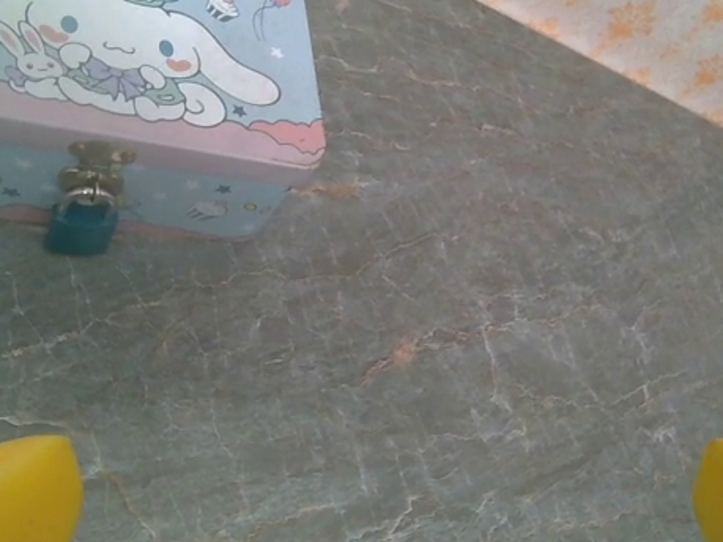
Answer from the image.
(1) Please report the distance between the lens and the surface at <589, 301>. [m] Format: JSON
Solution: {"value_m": 0.432}
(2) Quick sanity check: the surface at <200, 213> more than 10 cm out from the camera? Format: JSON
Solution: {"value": true}
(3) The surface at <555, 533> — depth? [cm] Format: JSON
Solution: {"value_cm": 33.1}
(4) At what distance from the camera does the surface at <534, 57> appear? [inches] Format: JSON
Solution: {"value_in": 21.5}
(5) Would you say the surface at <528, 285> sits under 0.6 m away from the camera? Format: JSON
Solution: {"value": true}
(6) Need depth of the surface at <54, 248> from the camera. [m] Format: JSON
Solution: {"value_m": 0.259}
